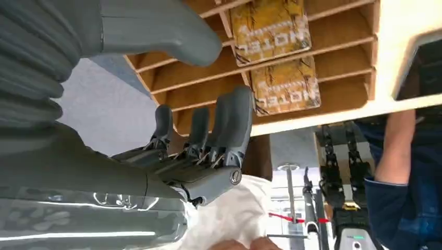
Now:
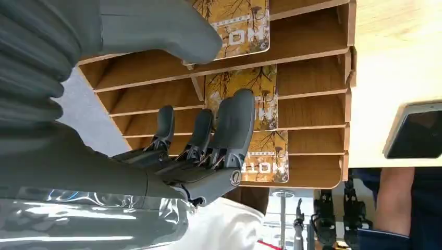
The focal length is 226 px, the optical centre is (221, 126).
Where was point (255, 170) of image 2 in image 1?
[286, 101]
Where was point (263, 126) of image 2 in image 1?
[296, 47]
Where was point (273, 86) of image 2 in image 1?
[301, 8]
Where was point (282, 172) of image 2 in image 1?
[313, 97]
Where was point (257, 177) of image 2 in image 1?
[289, 106]
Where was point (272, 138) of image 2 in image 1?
[299, 68]
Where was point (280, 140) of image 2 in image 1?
[307, 69]
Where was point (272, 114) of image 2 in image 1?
[303, 34]
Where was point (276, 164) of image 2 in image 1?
[306, 91]
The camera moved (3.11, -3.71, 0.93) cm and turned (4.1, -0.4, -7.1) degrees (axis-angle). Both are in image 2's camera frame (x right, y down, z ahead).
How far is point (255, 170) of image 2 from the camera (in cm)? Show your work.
In image 1: (286, 101)
Lens distortion: small
With the camera's turn undone = (286, 101) rotated by (-4.1, 0.4, 7.1) degrees = (289, 125)
Parallax in y = 125 - 170 = -45 px
Pixels from centre = 125 - 126 = -1 px
Depth = (focal length * move down - pixels from centre * move ahead) / parallax = (226 * (-3.71) - (-1) * 0.93) / (-45) = (-838.46 - (-0.93)) / (-45) = -837.53 / (-45) = 18.6 cm
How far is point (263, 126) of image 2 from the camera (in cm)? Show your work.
In image 1: (296, 47)
Lens distortion: small
With the camera's turn undone = (296, 47) rotated by (-4.1, 0.4, 7.1) degrees = (304, 74)
Parallax in y = 74 - 126 = -52 px
Pixels from centre = 74 - 126 = -52 px
Depth = (focal length * move down - pixels from centre * move ahead) / parallax = (226 * (-3.71) - (-52) * 0.93) / (-52) = (-838.46 - (-48.36)) / (-52) = -790.1 / (-52) = 15.2 cm
